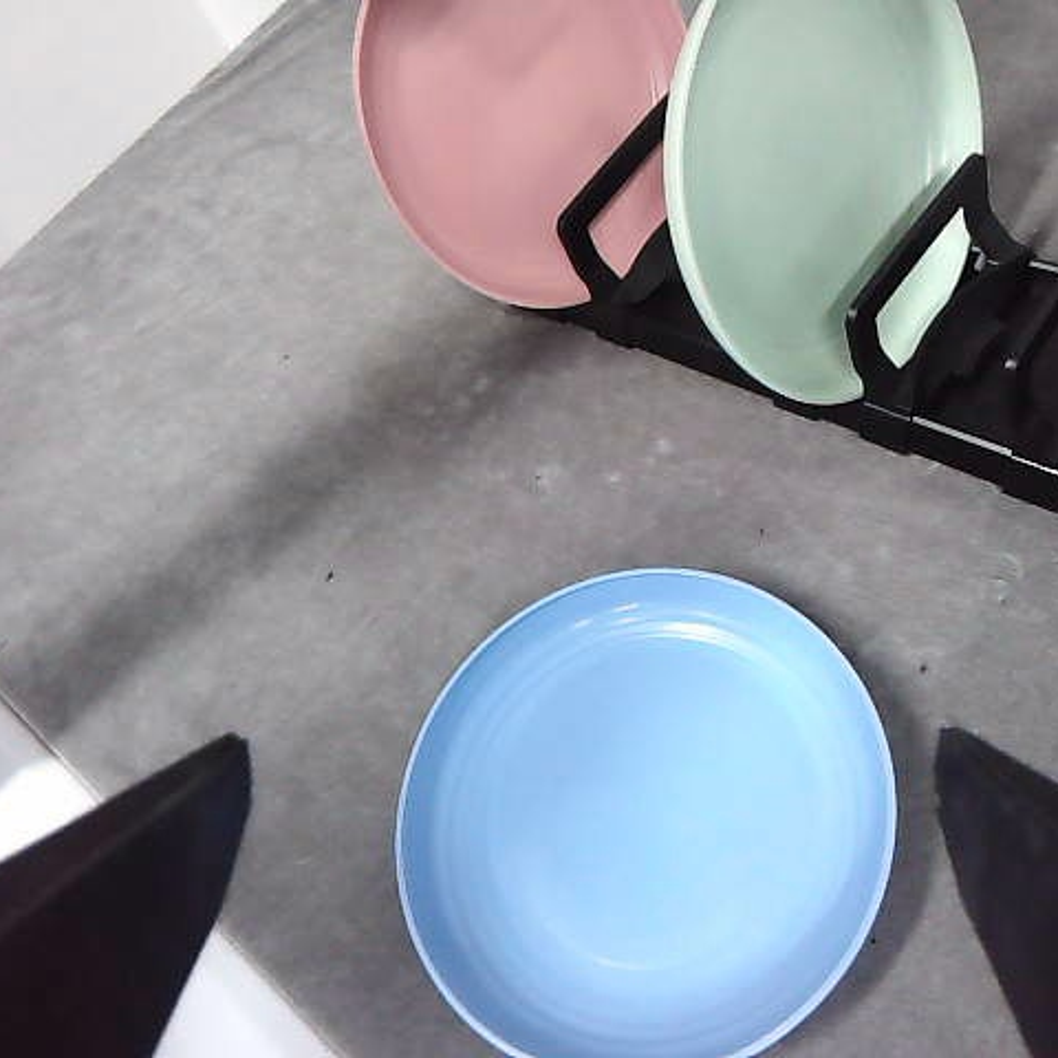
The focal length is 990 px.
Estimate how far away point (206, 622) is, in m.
0.53
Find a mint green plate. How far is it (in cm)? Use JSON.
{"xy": [823, 115], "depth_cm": 43.4}
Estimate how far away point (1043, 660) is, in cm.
39.1
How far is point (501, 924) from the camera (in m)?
0.39
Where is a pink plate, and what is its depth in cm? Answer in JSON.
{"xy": [494, 100], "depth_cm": 52.3}
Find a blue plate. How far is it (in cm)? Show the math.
Position in the image: (646, 836)
Endpoints: (400, 814), (893, 814)
Apparent span = 893 - 400 = 493 px
Actual span ≈ 19.4 cm
Depth = focal length · actual span / apparent span = 990 · 19.4 / 493 = 39.0 cm
